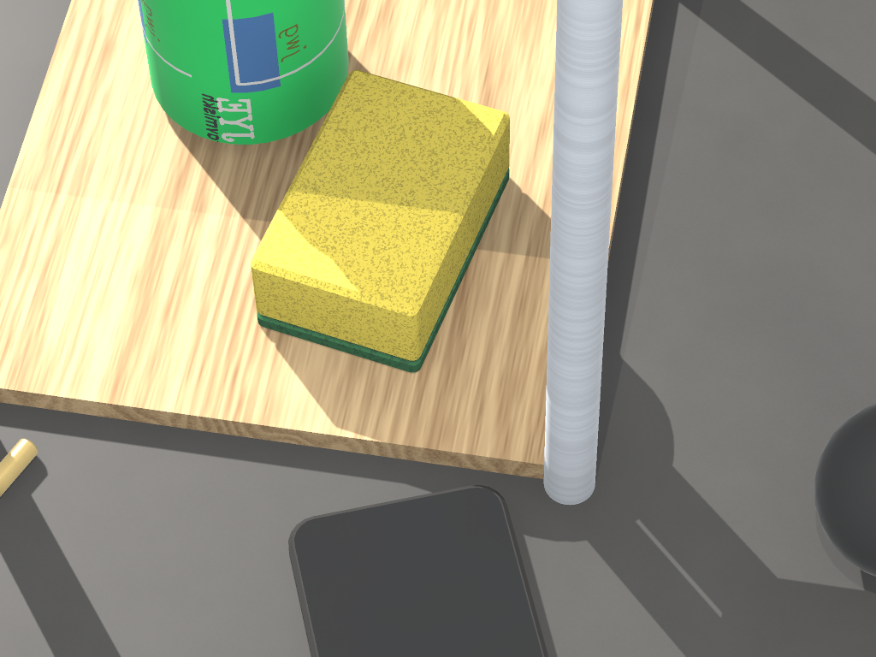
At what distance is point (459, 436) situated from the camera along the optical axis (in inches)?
34.27

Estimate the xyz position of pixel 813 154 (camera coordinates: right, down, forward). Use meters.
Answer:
(0.132, -0.061, 0.946)

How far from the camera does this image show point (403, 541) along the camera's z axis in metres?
0.85

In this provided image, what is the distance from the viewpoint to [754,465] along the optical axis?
0.87 m

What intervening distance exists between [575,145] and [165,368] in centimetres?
22.2

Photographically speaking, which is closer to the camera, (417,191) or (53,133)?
(417,191)

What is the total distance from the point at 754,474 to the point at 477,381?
95 millimetres

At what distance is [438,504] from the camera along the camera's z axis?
857 millimetres

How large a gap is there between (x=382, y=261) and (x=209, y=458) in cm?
8.6

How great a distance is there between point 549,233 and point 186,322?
5.00 inches

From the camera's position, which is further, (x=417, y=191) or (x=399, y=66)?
(x=399, y=66)

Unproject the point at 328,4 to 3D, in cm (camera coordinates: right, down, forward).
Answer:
(-3.7, -10.8, 90.2)

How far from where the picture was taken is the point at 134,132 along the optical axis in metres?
0.95

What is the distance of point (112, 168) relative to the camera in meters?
0.94

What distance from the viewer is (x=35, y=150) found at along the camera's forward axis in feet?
3.09

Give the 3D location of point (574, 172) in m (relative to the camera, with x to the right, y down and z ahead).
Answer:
(0.037, -0.042, 0.725)

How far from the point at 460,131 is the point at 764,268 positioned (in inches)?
4.52

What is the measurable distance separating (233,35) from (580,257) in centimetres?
18.6

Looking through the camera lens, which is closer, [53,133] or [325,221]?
[325,221]

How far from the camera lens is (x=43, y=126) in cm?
94.8

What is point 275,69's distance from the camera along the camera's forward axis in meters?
0.91
